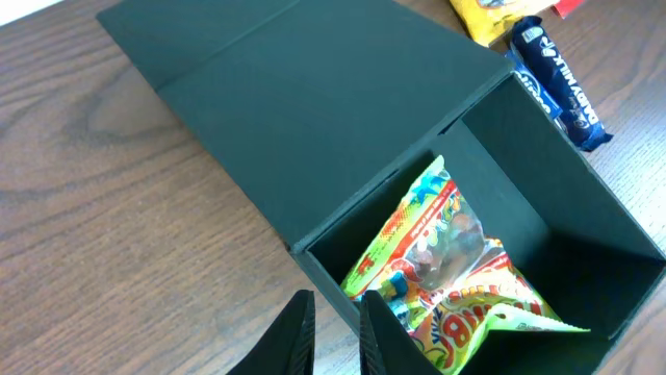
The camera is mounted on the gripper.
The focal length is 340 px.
Along the tool axis, the lid located at (308,84) sits beyond the tool tip by 183 mm.
Aligning the TCP with the lid located at (308,84) requires a shift to the left.
The end-effector-frame vertical offset from the gripper line to the lid located at (308,84) comes out to 31 mm up.
